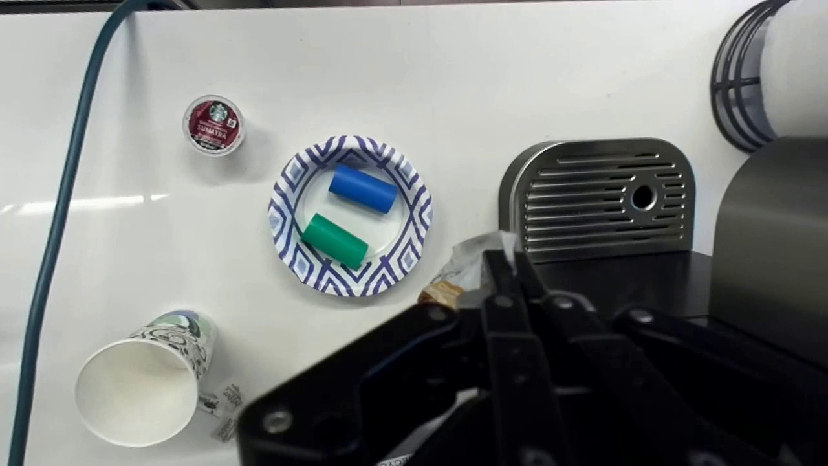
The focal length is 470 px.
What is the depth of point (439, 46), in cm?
46.2
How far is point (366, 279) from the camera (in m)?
0.46
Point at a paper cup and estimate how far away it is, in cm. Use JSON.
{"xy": [139, 391], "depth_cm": 41.2}
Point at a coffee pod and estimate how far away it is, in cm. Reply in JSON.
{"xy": [214, 125], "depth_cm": 39.9}
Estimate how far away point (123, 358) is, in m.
0.39
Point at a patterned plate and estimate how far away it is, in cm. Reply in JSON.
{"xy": [414, 259], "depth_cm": 45.6}
